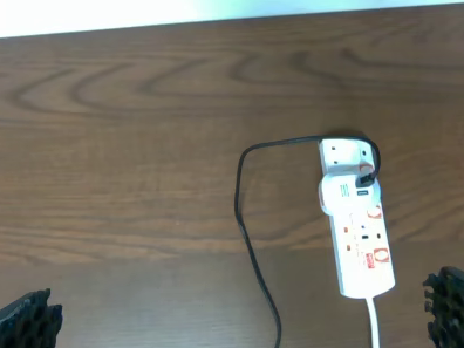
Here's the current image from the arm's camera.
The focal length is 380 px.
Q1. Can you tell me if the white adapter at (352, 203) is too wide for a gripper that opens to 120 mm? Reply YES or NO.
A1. NO

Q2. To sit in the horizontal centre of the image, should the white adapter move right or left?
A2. left

